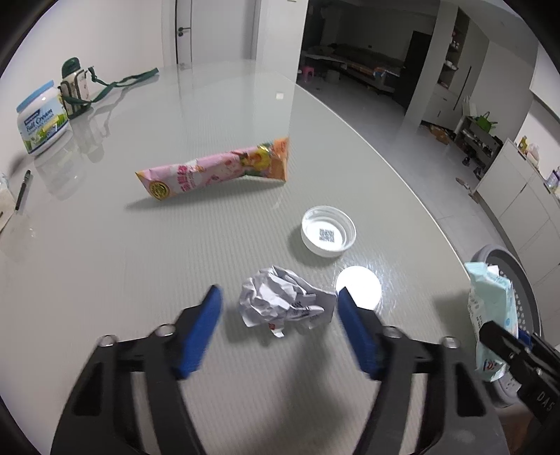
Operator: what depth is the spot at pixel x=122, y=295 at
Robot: Somewhere near 11.6 centimetres.
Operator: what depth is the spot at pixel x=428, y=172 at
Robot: Somewhere near 170.4 centimetres.
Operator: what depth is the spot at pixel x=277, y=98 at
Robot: Somewhere near 33.8 centimetres.
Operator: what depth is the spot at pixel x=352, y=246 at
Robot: Somewhere near 16.0 centimetres.
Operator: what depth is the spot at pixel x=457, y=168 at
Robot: Somewhere near 196.5 centimetres.
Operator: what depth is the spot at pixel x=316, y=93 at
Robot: Somewhere near 259.9 centimetres.
